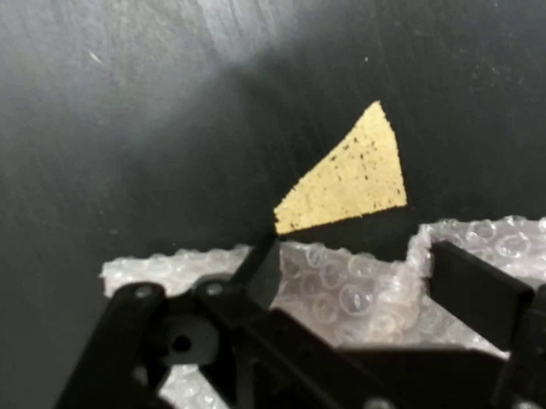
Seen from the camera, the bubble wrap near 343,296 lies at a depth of sixteen centimetres.
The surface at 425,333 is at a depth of sixteen centimetres.
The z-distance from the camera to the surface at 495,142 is fifteen centimetres.
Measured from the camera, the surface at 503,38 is fourteen centimetres away.
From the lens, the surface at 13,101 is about fifteen centimetres away.
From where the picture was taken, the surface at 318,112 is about fifteen centimetres away.
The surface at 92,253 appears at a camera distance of seventeen centimetres.
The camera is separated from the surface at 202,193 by sixteen centimetres.
